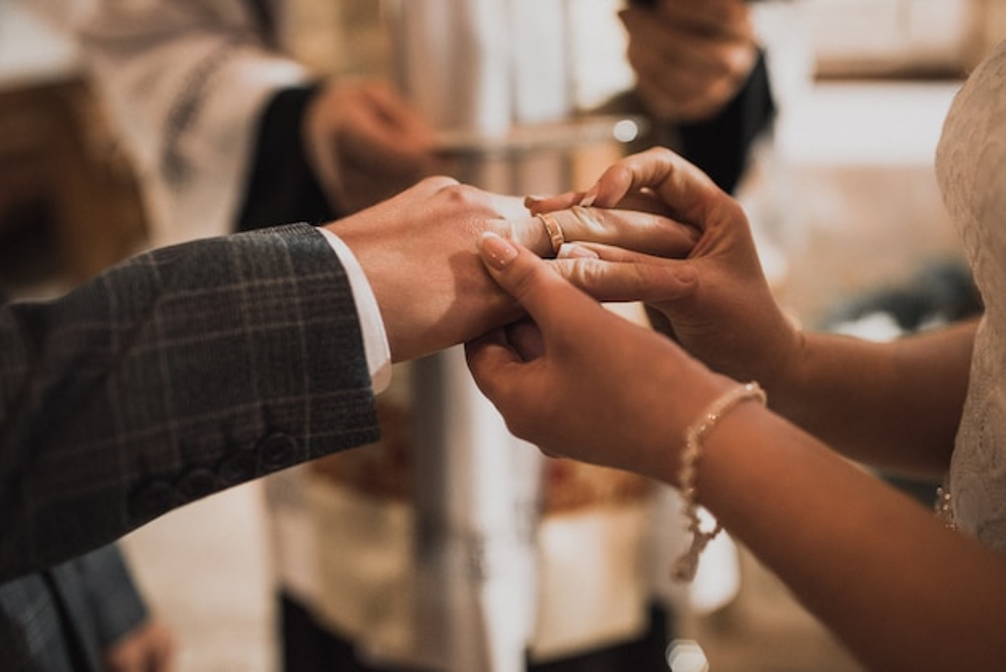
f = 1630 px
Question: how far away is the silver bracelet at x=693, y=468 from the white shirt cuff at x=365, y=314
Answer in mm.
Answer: About 160mm.

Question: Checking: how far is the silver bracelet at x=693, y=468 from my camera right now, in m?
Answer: About 0.599m.

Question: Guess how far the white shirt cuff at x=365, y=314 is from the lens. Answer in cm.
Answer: About 67.9cm.

